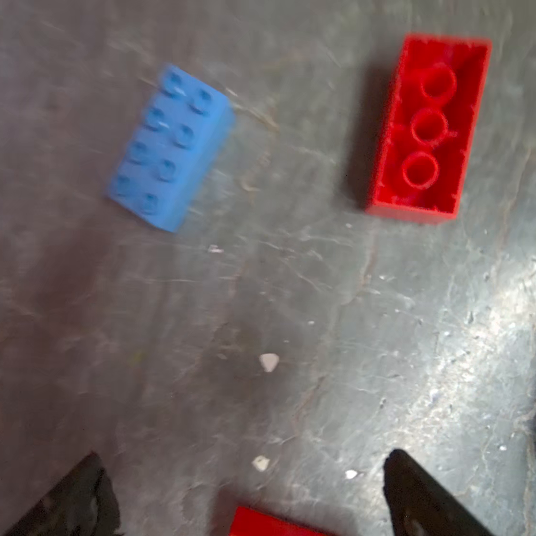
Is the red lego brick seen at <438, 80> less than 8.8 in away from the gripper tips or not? yep
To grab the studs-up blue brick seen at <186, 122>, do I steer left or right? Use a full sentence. With respect to the fingers, the studs-up blue brick seen at <186, 122> is located on the left.
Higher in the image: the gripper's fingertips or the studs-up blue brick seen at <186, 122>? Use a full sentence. In the image, the studs-up blue brick seen at <186, 122> appears higher than the gripper's fingertips.
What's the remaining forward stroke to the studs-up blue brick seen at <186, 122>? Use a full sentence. The studs-up blue brick seen at <186, 122> lies ahead of the gripper tips, along the gripper axis, by 3.9 in.
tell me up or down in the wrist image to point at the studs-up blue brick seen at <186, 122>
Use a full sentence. In image space, the end effector points at the studs-up blue brick seen at <186, 122> after moving up.
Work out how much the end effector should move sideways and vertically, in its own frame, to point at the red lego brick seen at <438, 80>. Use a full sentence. To center the red lego brick seen at <438, 80> on the tool axis, the gripper moves 3.1 in right and 3.9 in up.
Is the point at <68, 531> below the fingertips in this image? Yep.
